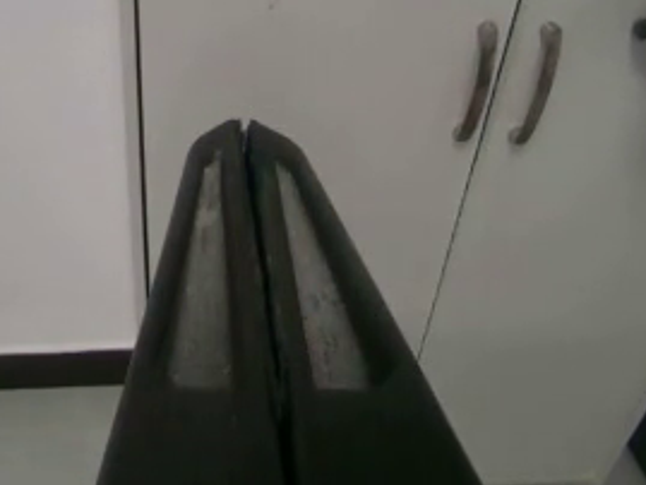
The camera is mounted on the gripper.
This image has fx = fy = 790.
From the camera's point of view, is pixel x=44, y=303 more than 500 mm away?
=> Yes.
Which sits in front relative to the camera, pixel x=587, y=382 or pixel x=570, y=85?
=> Pixel x=570, y=85.
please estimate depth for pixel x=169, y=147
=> Approx. 483 mm.
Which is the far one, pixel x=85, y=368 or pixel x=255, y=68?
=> Pixel x=85, y=368.
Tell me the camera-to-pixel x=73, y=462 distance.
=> Approx. 931 mm.
